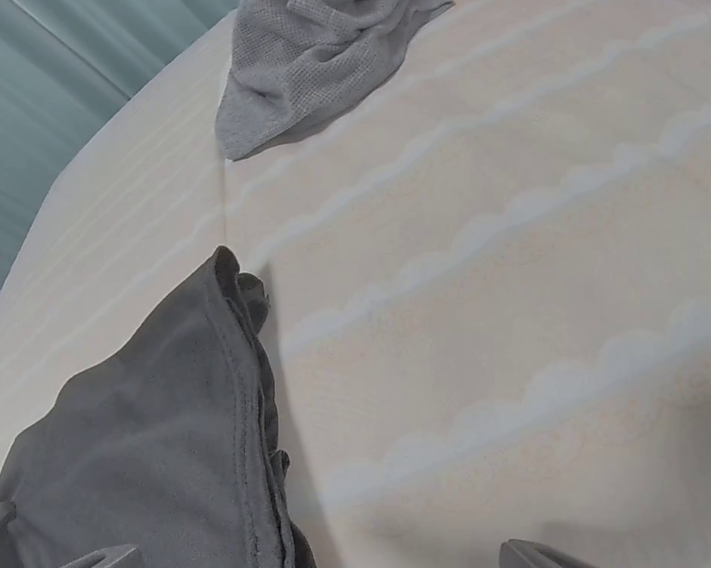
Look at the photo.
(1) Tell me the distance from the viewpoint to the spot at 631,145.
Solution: 6.4 inches from the camera.
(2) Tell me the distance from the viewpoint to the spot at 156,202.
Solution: 16.2 inches from the camera.
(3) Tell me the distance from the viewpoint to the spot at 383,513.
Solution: 5.0 inches from the camera.
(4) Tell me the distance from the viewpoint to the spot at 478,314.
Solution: 6.1 inches from the camera.
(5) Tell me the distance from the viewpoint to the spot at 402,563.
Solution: 4.5 inches from the camera.
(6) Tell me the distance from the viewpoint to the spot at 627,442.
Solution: 4.1 inches from the camera.
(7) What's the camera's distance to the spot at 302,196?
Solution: Maybe 10.2 inches.
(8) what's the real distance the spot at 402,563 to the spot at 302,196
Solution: I get 8.6 inches.
